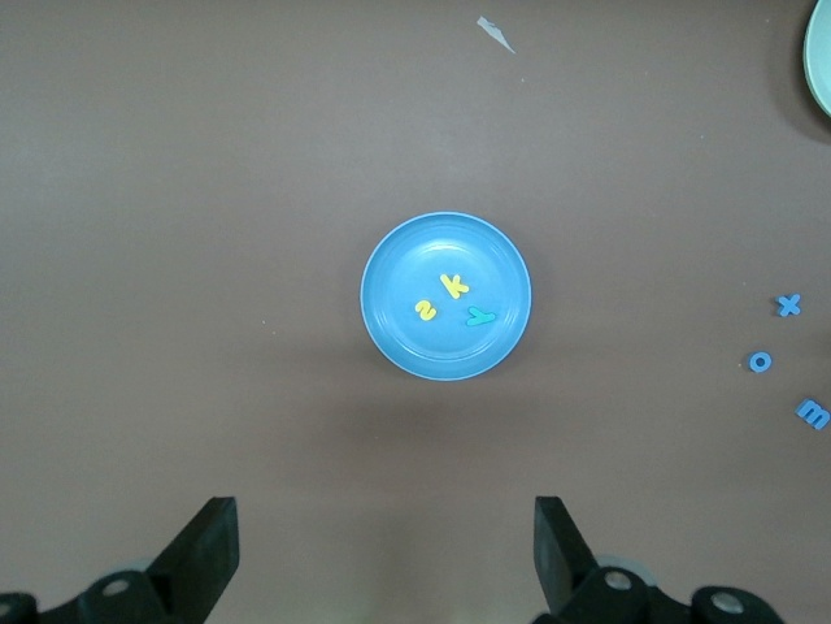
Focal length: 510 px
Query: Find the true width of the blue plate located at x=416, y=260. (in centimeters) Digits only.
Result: 19.8
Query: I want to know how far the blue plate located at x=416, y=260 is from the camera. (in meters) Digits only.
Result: 0.594
